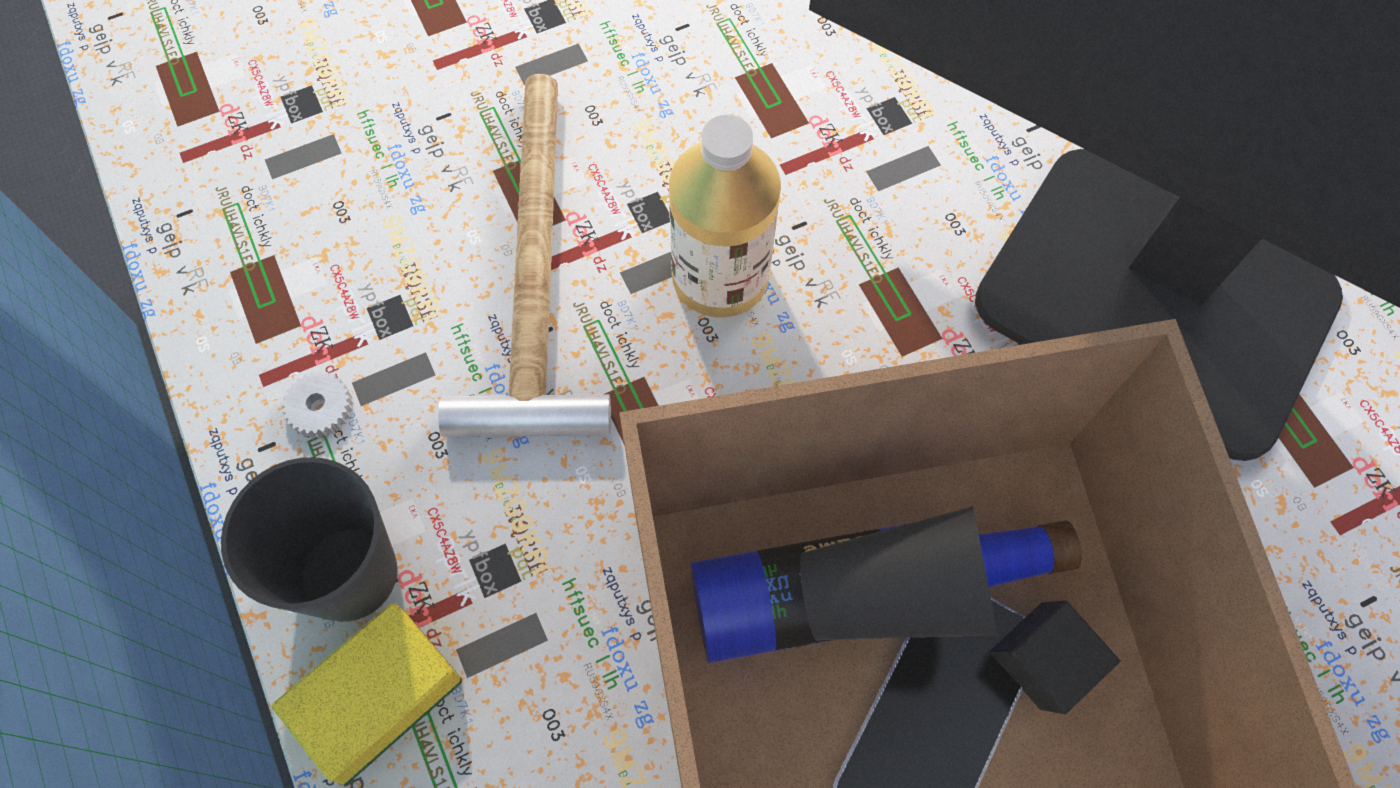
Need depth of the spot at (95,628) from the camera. 114.8 cm
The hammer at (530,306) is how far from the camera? 76.8 cm
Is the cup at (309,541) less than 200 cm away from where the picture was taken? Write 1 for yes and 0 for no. 1
